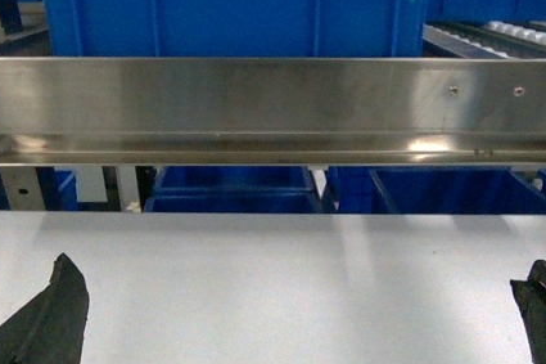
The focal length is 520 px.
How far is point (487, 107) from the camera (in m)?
0.461
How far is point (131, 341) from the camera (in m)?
0.406
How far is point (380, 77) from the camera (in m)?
0.444
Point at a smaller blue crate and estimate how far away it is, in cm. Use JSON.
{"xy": [460, 200], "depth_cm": 127.2}
